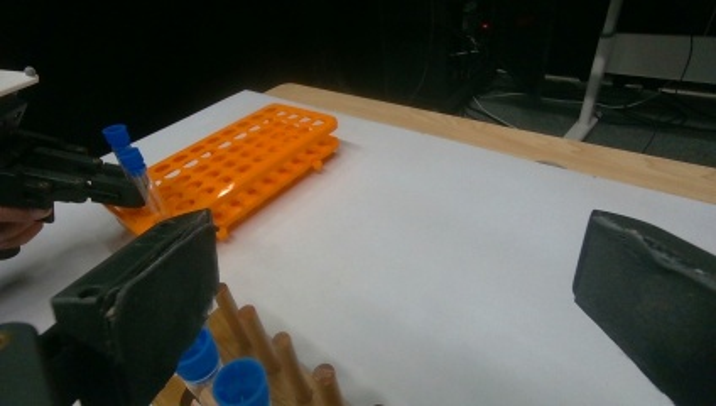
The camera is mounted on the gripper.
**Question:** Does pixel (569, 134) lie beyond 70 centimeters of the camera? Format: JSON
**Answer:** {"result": true}

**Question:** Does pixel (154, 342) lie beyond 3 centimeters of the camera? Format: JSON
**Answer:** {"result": true}

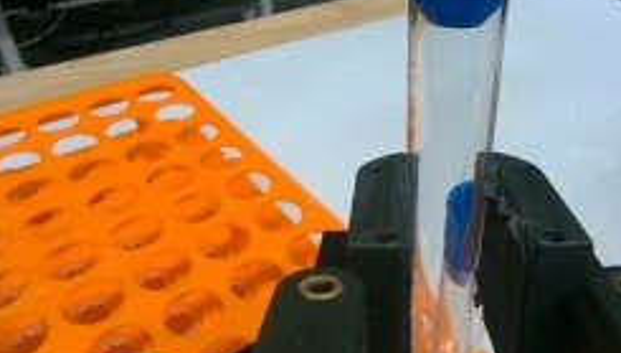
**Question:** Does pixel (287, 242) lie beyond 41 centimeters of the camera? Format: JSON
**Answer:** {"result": false}

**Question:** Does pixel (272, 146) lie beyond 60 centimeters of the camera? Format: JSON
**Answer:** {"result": false}

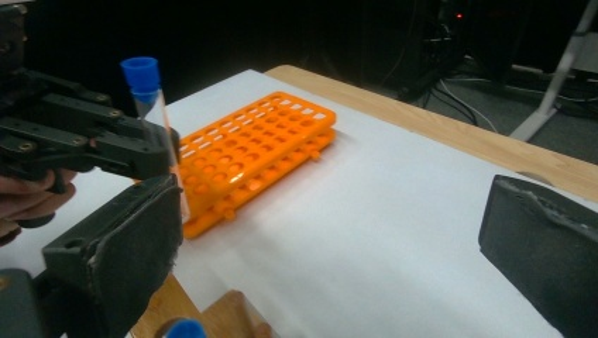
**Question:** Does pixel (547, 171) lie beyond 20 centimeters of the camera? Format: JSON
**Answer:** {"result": true}

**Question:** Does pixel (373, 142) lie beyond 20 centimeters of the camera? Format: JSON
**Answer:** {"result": true}

